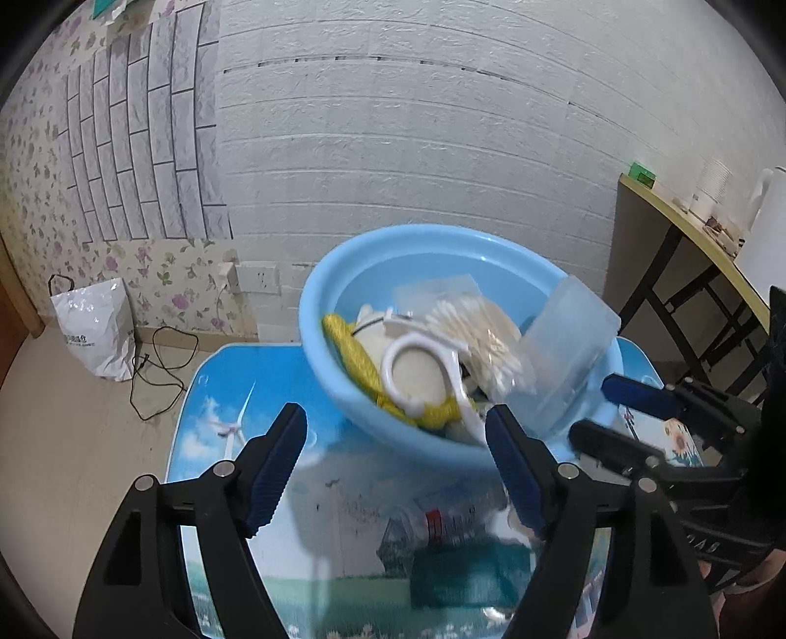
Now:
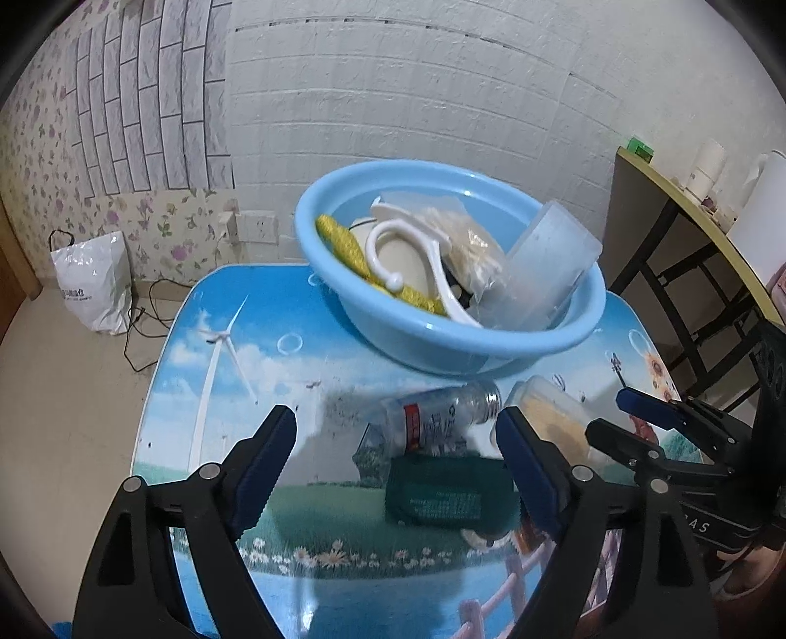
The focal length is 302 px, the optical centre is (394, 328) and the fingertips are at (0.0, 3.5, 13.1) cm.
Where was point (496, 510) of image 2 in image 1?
[514, 590]
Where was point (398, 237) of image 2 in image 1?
[414, 347]
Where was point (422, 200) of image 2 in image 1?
[435, 285]
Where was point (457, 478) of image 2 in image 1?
[477, 564]
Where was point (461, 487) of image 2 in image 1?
[481, 573]
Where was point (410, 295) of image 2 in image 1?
[430, 421]
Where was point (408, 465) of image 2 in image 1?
[430, 555]
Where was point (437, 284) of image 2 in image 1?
[457, 400]
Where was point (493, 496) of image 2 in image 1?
[511, 578]
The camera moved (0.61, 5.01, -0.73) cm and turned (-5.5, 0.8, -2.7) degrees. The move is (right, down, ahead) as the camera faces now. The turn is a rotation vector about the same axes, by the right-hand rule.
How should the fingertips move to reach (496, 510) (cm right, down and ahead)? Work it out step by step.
Same point in image 1: (514, 590)
Lens distortion: too large to triangulate
Depth by eye ≈ 15.4 cm
Right of the camera ≈ 6.3 cm
Down from the camera ≈ 11.3 cm
Offset = (right, down, depth) - fingertips = (6.3, 11.3, 15.4) - (0.0, 3.5, 13.1) = (6.3, 7.8, 2.3) cm
Between the fingers? no
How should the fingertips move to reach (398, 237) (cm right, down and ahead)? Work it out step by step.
Same point in image 1: (414, 347)
Lens distortion: small
Without the rotation = (414, 347) rotated by (5.5, -0.8, 2.7) degrees = (410, 319)
Parallax in y = 319 - 237 = 82 px
Pixels from centre = 319 - 328 = -9 px
Depth = (focal length · move down - pixels from centre · move ahead) / parallax = (302 · 5.01 - (-9) · (-0.73)) / 82 = (1513.02 - 6.57) / 82 = 1506.45 / 82 = 18.4 cm
Right of the camera ≈ 0.2 cm
Down from the camera ≈ -5.7 cm
Offset = (right, down, depth) - fingertips = (0.2, -5.7, 18.4) - (0.0, 3.5, 13.1) = (0.2, -9.2, 5.3) cm
Between the fingers? no
